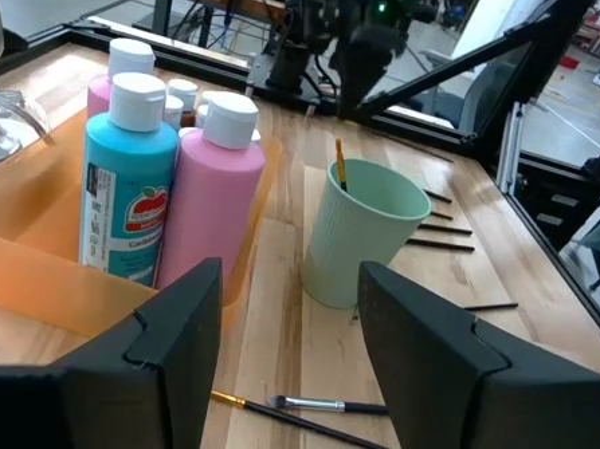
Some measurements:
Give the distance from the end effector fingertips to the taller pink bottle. The taller pink bottle is 0.130 m away.
